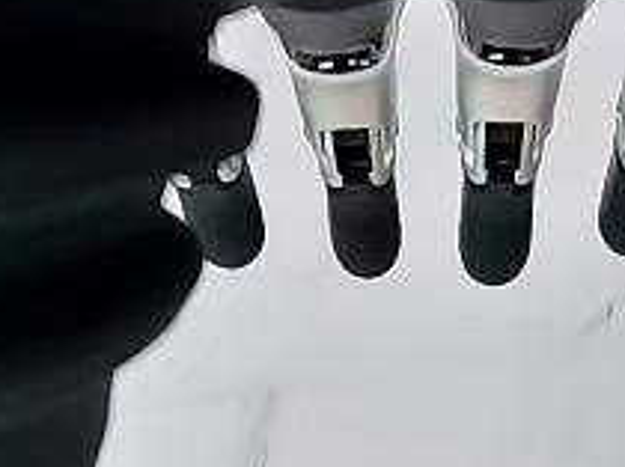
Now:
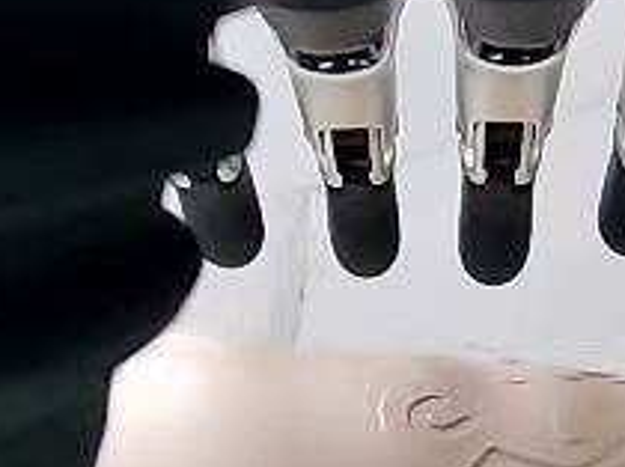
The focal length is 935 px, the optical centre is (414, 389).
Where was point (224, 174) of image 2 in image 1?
on the gripper
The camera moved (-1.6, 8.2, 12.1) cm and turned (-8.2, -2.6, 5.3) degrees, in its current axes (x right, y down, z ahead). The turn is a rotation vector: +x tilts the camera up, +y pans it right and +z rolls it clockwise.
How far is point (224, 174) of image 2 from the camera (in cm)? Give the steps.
In image 1: it moves with the camera, so can't triangulate
Depth ≈ 18.5 cm
